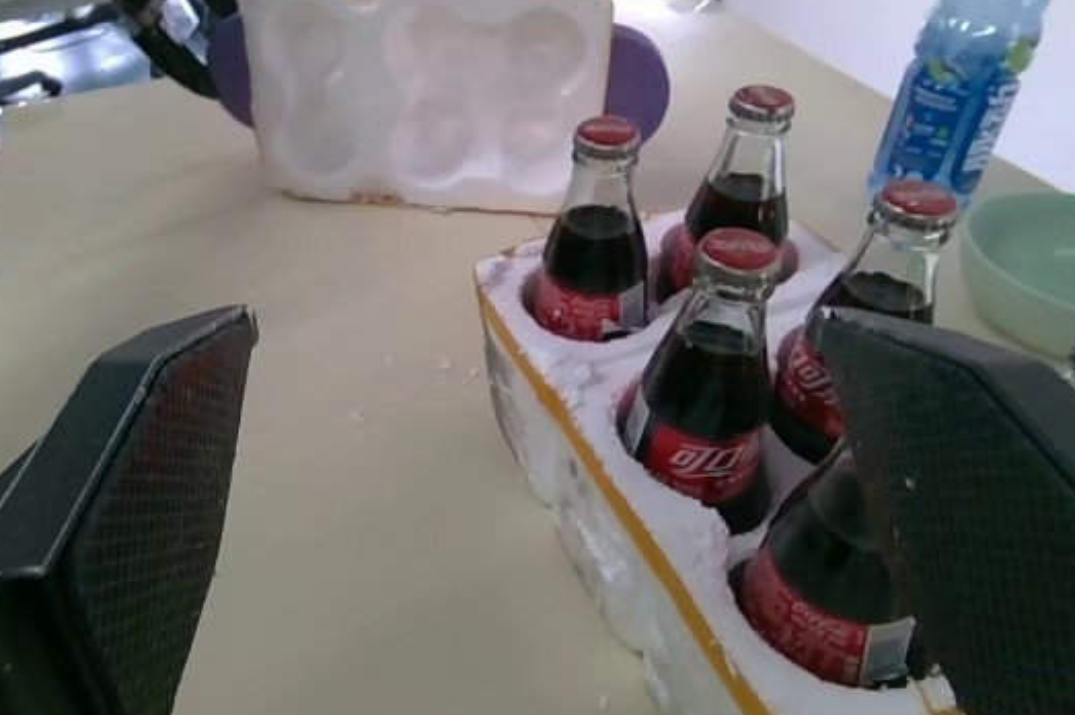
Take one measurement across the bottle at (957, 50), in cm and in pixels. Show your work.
Actual size ≈ 7.0 cm
Endpoints: (919, 35), (1018, 74)
Size in the image = √((1018 - 919)² + (74 - 35)²) = 106 px
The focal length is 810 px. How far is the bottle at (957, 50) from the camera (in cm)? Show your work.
Distance from the camera = focal length × actual size / size in the image = 810 × 7.0 / 106 = 53.5 cm
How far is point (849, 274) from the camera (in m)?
0.31
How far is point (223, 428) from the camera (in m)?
0.09
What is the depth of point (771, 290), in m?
0.27
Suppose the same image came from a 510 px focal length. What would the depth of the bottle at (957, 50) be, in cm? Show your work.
Distance from the camera = focal length × actual size / size in the image = 510 × 7.0 / 106 = 33.7 cm
